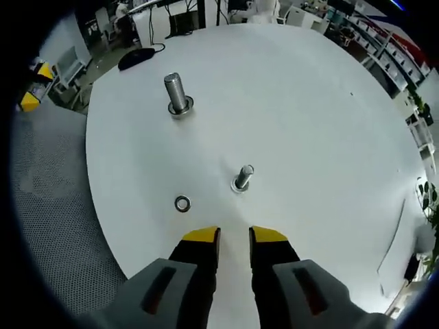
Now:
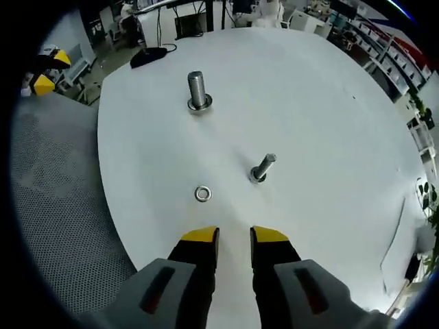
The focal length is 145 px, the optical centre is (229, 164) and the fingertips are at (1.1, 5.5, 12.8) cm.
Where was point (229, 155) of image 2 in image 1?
[210, 161]
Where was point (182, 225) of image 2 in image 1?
[166, 234]
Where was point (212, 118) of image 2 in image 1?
[195, 122]
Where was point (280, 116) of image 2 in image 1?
[270, 115]
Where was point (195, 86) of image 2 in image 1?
[173, 89]
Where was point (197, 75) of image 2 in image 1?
[173, 77]
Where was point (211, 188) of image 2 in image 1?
[191, 197]
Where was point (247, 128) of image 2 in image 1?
[232, 131]
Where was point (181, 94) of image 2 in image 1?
[163, 97]
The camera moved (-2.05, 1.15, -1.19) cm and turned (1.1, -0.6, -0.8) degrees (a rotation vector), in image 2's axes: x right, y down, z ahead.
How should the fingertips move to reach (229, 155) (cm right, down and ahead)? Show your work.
Match in image 1: (210, 161)
Lens distortion: small
Without the rotation = (210, 161) rotated by (-1.1, 0.6, 0.8) degrees = (212, 164)
Parallax in x = 212 - 229 = -17 px
Pixels from centre = 212 - 229 = -17 px
Depth = (focal length * move right - pixels from centre * move ahead) / parallax = (145 * (-2.05) - (-17) * (-1.19)) / (-17) = (-297.25 - 20.23) / (-17) = -317.48 / (-17) = 18.7 cm
Right of the camera = (x - centre x) * depth / focal length = (229 - 229) * 18.7 / 145 = 0.0 cm
Down from the camera = (y - centre y) * depth / focal length = (155 - 164) * 18.7 / 145 = -1.2 cm
From the fingertips = (right, down, depth) - fingertips = (0.0, -1.2, 18.7) - (1.1, 5.5, 12.8) = (-1.1, -6.7, 5.9) cm
Between the fingers? no
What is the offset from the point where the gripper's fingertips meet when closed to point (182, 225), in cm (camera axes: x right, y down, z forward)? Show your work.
Match in image 1: (166, 234)
Lens distortion: too large to triangulate
Depth ≈ 15.2 cm
Right of the camera ≈ -5.5 cm
Down from the camera ≈ 7.1 cm
From the fingertips = (right, down, depth) - fingertips = (-5.5, 7.1, 15.2) - (1.1, 5.5, 12.8) = (-6.6, 1.6, 2.4) cm
Between the fingers? no
